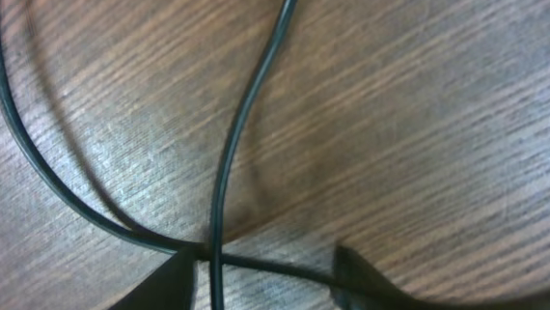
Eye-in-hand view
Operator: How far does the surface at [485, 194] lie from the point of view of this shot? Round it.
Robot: 9 cm or so.
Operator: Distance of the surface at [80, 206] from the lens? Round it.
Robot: I'd say 10 cm.
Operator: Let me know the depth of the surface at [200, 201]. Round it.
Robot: The surface at [200, 201] sits about 10 cm away.
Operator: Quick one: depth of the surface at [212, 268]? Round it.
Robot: 10 cm.
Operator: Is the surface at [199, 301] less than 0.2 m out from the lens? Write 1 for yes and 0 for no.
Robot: 1
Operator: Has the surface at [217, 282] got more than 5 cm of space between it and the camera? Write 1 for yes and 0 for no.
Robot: 1
